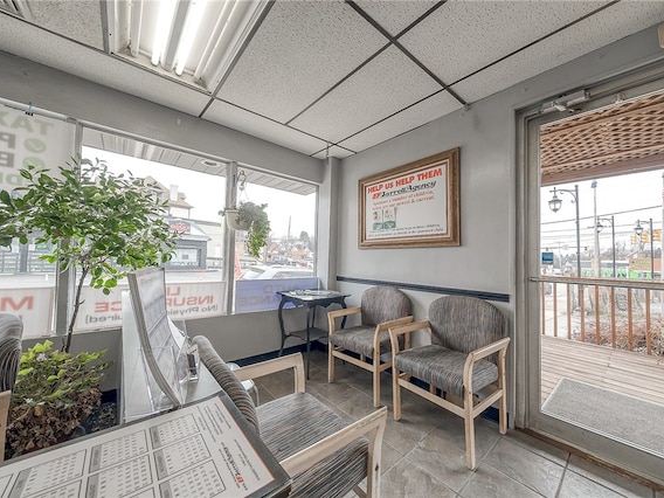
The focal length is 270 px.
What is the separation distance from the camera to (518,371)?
2.03m

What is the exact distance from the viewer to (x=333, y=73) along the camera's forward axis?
77.1 inches

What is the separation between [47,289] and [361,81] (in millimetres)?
2852

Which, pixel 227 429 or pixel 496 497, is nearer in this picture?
pixel 227 429

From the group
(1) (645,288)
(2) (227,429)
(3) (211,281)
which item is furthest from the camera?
(3) (211,281)

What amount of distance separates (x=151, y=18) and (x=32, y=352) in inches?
74.5

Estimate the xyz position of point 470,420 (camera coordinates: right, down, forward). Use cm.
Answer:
(85, 105, 166)

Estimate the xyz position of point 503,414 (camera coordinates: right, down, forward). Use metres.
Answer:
(1.23, 1.19, 1.94)

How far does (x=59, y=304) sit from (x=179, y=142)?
1.65m

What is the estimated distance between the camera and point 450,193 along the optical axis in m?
2.46

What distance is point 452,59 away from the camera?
182cm

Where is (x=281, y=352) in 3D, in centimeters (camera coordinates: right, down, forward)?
(-57, 115, 299)

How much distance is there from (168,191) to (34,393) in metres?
1.97

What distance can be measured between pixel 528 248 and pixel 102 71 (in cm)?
348

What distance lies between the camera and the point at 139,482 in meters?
0.57

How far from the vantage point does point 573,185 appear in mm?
2108

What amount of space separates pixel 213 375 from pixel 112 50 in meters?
2.19

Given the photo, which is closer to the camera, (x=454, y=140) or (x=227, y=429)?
(x=227, y=429)

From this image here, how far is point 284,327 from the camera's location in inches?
127

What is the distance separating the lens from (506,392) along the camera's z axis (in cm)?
205

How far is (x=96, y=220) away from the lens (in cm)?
125

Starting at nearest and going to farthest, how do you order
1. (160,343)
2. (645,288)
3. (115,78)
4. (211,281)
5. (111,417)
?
(160,343) < (111,417) < (645,288) < (115,78) < (211,281)

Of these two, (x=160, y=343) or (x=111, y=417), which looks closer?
(x=160, y=343)
